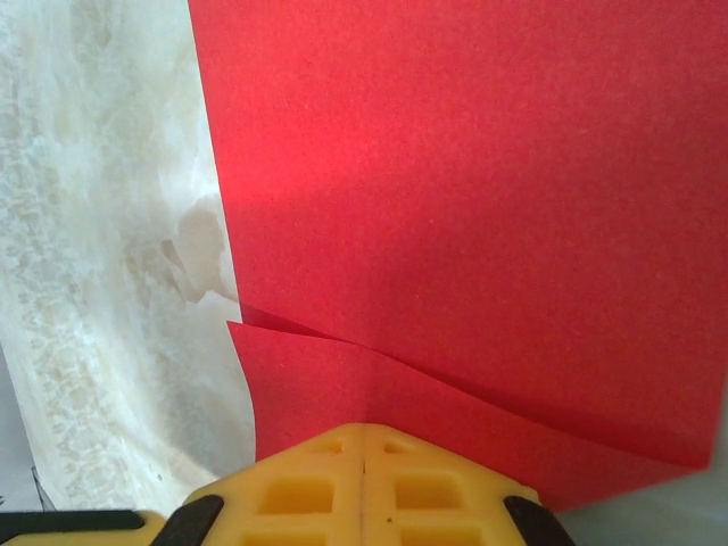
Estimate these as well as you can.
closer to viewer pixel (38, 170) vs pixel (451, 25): pixel (451, 25)
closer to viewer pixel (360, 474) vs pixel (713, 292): pixel (713, 292)
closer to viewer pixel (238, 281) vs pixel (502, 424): pixel (502, 424)
